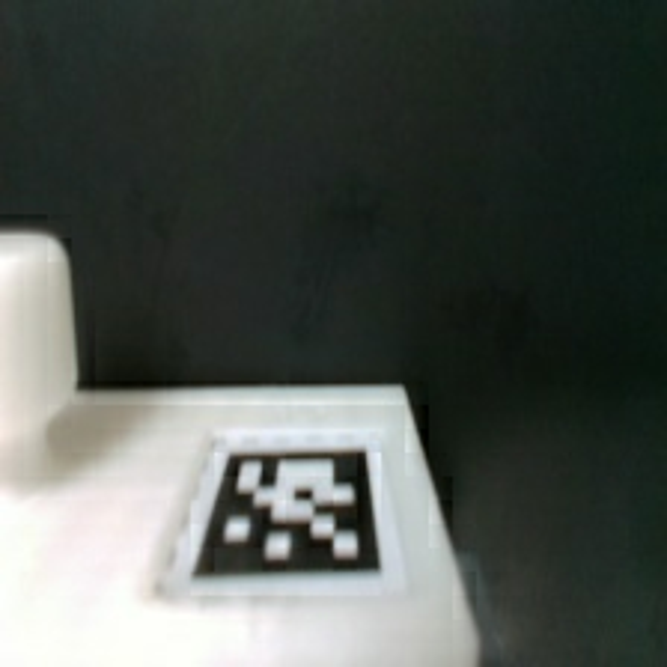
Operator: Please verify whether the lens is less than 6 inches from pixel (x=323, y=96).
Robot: yes
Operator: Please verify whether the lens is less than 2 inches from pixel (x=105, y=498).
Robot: no
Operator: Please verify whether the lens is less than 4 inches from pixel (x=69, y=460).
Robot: yes
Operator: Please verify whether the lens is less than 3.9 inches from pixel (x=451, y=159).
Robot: yes
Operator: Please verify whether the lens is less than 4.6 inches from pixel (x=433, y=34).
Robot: yes
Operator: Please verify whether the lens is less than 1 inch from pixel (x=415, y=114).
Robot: no
